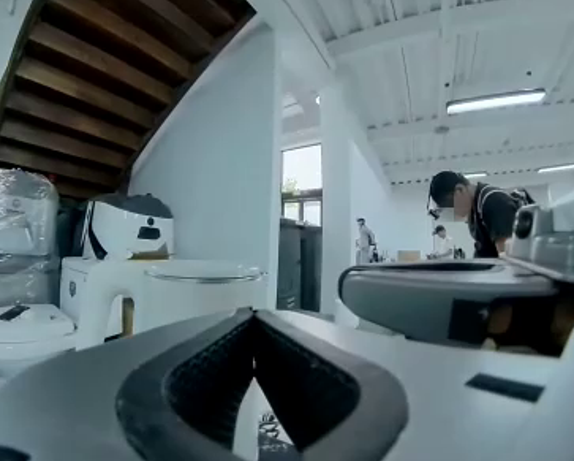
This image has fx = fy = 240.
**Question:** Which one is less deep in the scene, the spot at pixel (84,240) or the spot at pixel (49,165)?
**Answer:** The spot at pixel (84,240) is the nearer one.

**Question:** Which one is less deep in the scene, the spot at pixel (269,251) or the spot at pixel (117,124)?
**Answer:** The spot at pixel (269,251) is the nearer one.

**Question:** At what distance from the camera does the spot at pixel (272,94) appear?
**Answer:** Its depth is about 1.36 metres.

